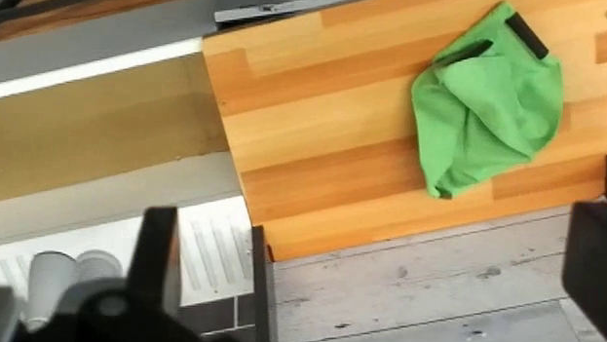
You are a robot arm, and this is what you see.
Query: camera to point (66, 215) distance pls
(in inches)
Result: About 29.6 in.
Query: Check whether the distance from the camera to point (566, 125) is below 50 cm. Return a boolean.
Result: false
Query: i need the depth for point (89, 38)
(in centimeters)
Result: Depth: 73.4 cm.
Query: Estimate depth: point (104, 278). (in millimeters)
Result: 679 mm or so.
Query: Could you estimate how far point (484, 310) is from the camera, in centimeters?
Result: The depth is 63.2 cm.
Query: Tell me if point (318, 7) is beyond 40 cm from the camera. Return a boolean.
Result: true
